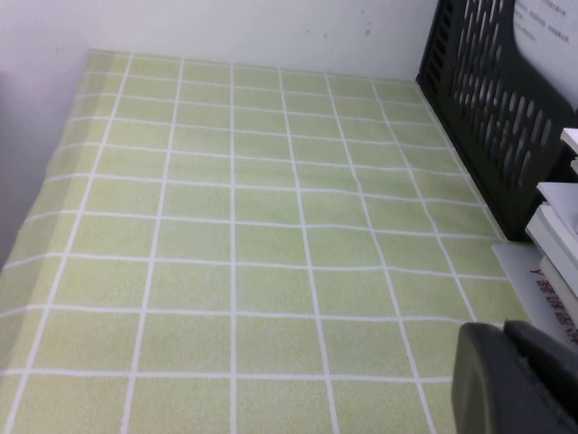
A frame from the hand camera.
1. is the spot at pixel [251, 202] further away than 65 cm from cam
nope
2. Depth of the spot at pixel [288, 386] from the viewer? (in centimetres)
27.8
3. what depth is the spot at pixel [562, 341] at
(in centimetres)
33.3
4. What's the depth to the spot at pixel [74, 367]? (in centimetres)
26.9
